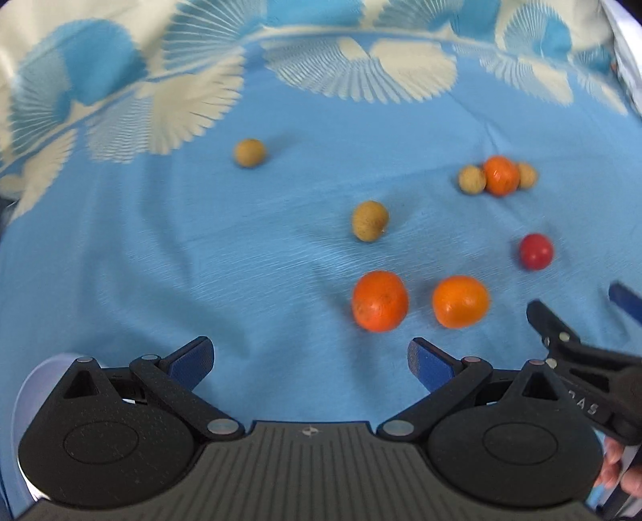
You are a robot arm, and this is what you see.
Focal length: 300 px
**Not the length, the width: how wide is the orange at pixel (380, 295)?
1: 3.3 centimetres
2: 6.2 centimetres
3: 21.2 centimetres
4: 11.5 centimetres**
1

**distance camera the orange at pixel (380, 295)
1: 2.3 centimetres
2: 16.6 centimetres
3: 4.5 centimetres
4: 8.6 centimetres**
2

